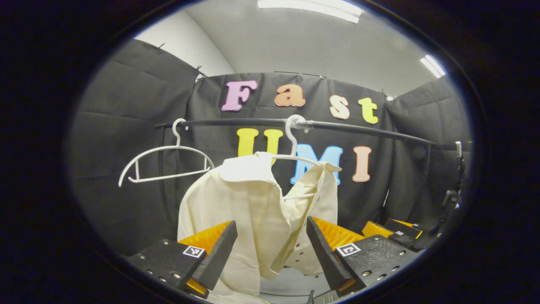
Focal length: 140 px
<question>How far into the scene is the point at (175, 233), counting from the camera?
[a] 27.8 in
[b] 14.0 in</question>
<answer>a</answer>
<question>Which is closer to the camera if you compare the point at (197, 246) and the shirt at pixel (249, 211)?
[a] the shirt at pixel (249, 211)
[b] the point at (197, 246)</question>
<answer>b</answer>
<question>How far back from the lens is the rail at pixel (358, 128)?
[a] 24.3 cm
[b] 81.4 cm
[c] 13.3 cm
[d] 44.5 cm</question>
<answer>a</answer>
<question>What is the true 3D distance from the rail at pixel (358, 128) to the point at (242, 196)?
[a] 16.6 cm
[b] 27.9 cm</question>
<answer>b</answer>
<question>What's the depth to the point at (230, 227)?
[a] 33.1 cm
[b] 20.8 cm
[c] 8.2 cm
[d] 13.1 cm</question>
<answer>d</answer>
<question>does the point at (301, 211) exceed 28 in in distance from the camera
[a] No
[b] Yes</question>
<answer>a</answer>
